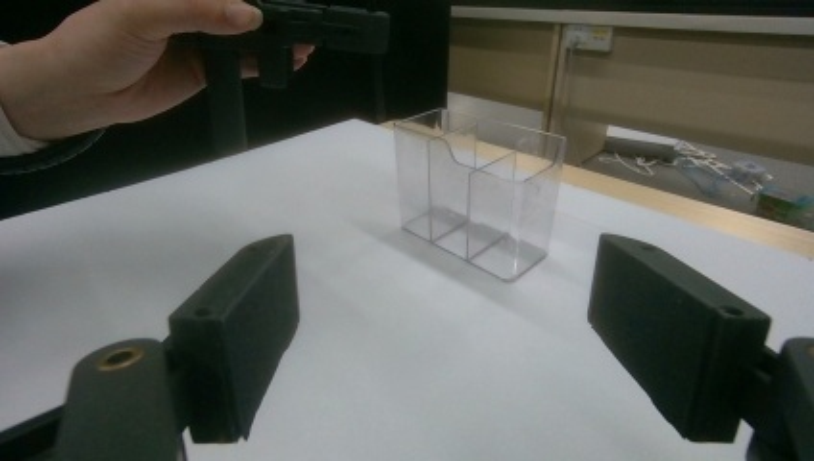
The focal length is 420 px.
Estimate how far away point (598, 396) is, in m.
0.234
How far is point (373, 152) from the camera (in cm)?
56.5
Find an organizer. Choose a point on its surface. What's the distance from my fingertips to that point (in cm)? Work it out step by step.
Where the fingertips would meet: at (439, 254), depth ≈ 11.2 cm
Organizer: at (444, 148), depth ≈ 31.0 cm
Ahead = object depth - fingertip depth = 31.0 - 11.2 = 19.8 cm
Right of the fingertips ≈ 2.0 cm
Down from the fingertips ≈ -6.7 cm
Straight-line distance = sqrt(ahead^2 + right^2 + down^2) = sqrt(19.8^2 + 2.0^2 + (-6.7)^2) = 21.0 cm
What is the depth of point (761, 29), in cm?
117.2
